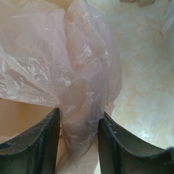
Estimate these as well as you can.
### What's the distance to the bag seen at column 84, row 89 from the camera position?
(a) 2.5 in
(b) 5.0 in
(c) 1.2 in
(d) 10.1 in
b

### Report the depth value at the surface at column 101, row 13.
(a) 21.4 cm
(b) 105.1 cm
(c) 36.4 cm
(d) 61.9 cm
c

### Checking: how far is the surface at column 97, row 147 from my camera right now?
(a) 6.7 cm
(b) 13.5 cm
b

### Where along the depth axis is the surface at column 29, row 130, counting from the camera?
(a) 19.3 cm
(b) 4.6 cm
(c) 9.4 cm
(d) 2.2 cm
c

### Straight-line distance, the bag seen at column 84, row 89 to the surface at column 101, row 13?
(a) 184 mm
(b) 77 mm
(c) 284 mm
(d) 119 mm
c

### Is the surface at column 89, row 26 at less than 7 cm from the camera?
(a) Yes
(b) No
b

